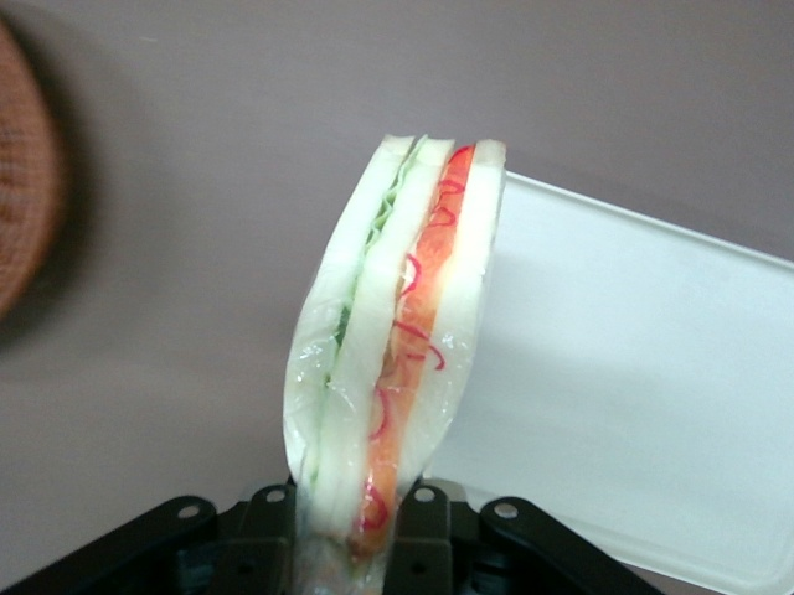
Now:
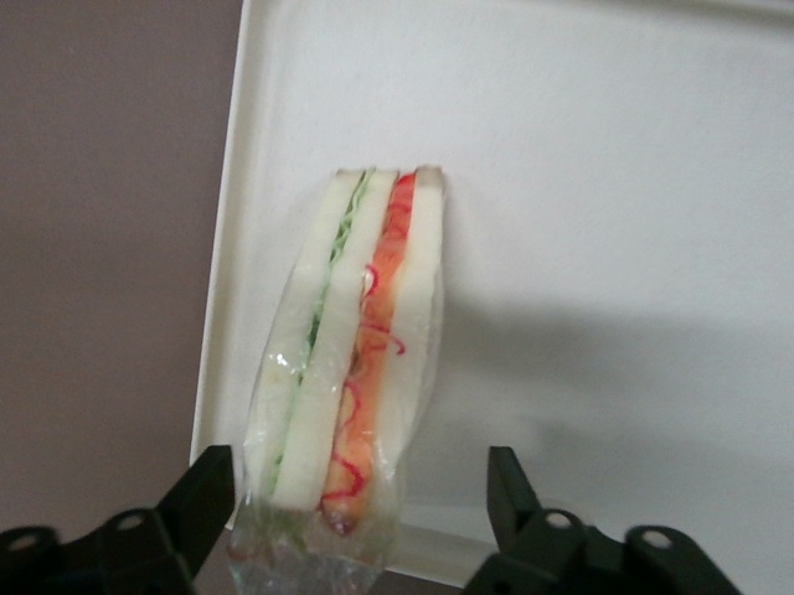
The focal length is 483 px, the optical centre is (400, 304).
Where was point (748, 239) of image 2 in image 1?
[686, 346]
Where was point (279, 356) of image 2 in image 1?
moved
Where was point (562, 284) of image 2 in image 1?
[586, 359]
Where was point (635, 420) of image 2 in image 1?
[617, 438]
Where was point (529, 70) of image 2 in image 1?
[583, 244]
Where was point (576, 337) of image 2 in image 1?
[590, 389]
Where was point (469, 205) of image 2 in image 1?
[541, 310]
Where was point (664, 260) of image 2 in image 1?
[642, 352]
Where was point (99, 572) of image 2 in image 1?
on the gripper
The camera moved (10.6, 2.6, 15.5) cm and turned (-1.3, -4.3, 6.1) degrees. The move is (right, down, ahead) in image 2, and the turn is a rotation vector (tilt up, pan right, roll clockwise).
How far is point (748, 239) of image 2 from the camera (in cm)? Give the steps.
Same point in image 1: (686, 346)
Lens distortion: small
With the camera's turn undone = (686, 346) rotated by (1.3, 4.3, -6.1) degrees = (739, 303)
Shift in y = 303 - 239 = 64 px
Pixels from centre = 303 - 304 = -1 px
Depth = (focal length * move down - pixels from centre * move ahead) / shift = (483 * 2.6 - (-1) * 15.5) / 64 = (1255.8 - (-15.5)) / 64 = 1271.3 / 64 = 19.9 cm
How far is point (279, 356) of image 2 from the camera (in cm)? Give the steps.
Same point in image 1: it moved, so can't triangulate
Depth by eye ~ 14.4 cm
